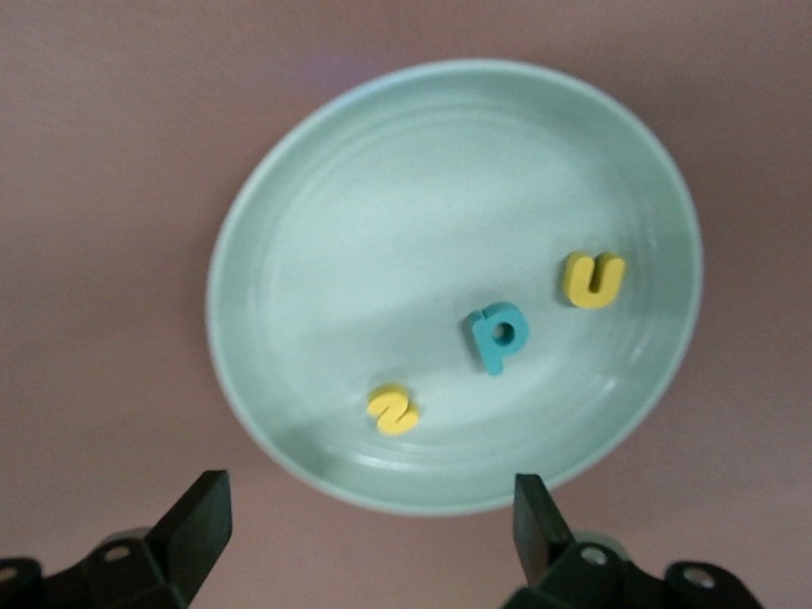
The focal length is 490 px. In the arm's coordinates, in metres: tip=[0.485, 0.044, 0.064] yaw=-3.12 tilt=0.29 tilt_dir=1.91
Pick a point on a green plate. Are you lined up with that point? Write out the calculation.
Green plate: pixel (317, 189)
Spot straight below the gripper: (369, 378)
Error right in the image ≈ -0.016 m
Error up in the image ≈ 0.087 m
Image right, in the arm's axes = (cos(yaw), sin(yaw)) = (cos(-3.12), sin(-3.12)) = (-1.000, -0.022)
Image up, in the arm's axes = (-sin(yaw), cos(yaw)) = (0.022, -1.000)
Move = error right × image right + error up × image up = -0.016 × (-1.000, -0.022) + 0.087 × (0.022, -1.000) = (0.018, -0.087) m
New position = tip + move = (0.485, 0.044) + (0.018, -0.087) = (0.503, -0.043) m
Distance to move = √(0.018² + (-0.087)²) = 0.089 m
Lined up (within 0.02 m)? 0.089 ≥ 0.02, so no
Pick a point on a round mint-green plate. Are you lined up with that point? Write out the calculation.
Round mint-green plate: pixel (317, 230)
Spot straight below the gripper: (369, 378)
Error right in the image ≈ -0.017 m
Error up in the image ≈ 0.070 m
Image right, in the arm's axes = (cos(yaw), sin(yaw)) = (cos(-3.12), sin(-3.12)) = (-1.000, -0.022)
Image up, in the arm's axes = (-sin(yaw), cos(yaw)) = (0.022, -1.000)
Move = error right × image right + error up × image up = -0.017 × (-1.000, -0.022) + 0.070 × (0.022, -1.000) = (0.019, -0.070) m
New position = tip + move = (0.485, 0.044) + (0.019, -0.070) = (0.504, -0.026) m
Distance to move = √(0.019² + (-0.070)²) = 0.073 m
Lined up (within 0.02 m)? 0.073 ≥ 0.02, so no
